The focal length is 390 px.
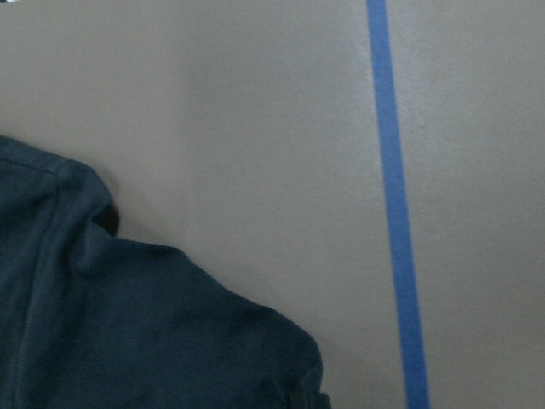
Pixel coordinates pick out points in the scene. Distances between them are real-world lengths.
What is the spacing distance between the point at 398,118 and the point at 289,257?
3.48 inches

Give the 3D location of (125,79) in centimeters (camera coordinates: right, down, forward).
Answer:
(-8.9, -7.5, 23.8)

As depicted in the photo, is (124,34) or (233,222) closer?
(233,222)

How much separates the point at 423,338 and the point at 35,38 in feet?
0.96

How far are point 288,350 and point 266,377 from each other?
0.050 ft

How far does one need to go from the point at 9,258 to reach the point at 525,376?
267mm

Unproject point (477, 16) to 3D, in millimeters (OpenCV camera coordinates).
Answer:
(105, -96, 202)

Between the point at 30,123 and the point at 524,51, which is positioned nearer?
the point at 524,51

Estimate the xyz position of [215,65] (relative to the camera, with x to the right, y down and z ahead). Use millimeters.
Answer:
(-33, -80, 227)

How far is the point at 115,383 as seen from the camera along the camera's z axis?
0.634 ft

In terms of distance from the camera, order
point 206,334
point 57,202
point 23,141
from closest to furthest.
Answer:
point 206,334 < point 57,202 < point 23,141

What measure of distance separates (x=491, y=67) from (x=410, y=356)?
0.14 metres

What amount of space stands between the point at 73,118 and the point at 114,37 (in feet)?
0.19

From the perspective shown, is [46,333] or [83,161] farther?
[83,161]

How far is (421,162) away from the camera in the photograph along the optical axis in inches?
7.55

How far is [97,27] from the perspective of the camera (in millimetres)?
251

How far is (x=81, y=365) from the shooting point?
0.20 meters

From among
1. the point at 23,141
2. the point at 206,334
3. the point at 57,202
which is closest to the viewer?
the point at 206,334

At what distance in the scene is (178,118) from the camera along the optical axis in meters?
0.23

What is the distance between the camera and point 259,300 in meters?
0.19

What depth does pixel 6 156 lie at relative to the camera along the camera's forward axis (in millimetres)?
238

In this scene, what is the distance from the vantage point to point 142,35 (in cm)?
24.3

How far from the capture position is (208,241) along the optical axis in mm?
204
